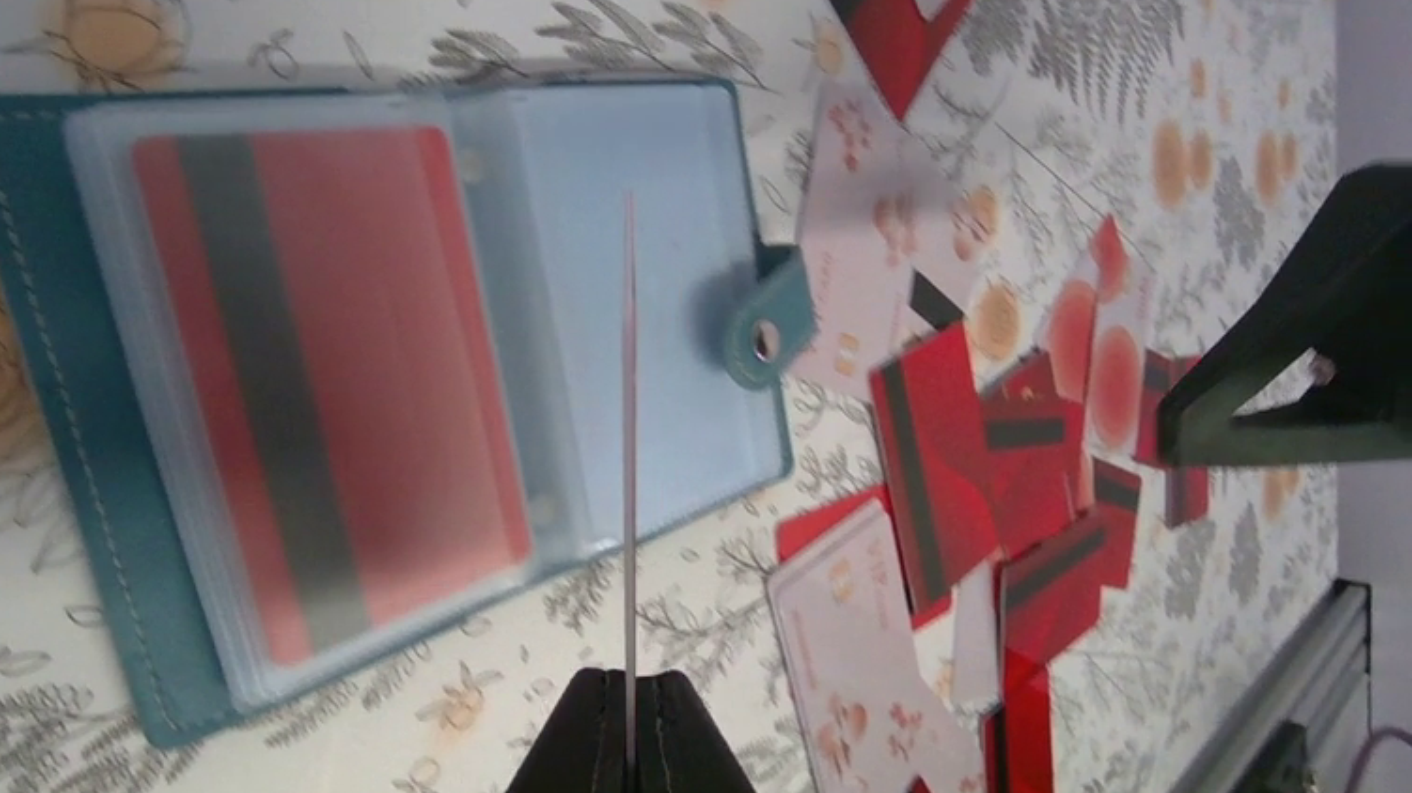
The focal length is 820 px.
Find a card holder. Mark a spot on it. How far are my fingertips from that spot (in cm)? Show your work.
Where the fingertips would meet: pixel (634, 714), depth ≈ 9.5 cm
Card holder: pixel (335, 431), depth ≈ 13.8 cm
Forward = object depth - fingertip depth = 13.8 - 9.5 = 4.3 cm
Right of the fingertips ≈ -5.0 cm
Down from the fingertips ≈ -3.3 cm
Total distance = √(forward² + right² + down²) = √(4.3² + (-5.0)² + (-3.3)²) = 7.4 cm
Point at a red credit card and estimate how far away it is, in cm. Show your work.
Pixel: (335, 348)
Edges: (285, 133), (411, 609)
Apparent span = √((411 - 285)² + (609 - 133)²) = 492 px
True span ≈ 8.5 cm
Depth = focal length × true span / apparent span = 820 × 8.5 / 492 = 14.2 cm
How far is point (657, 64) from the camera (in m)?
0.194
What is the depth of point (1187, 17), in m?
0.388
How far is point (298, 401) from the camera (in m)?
0.134
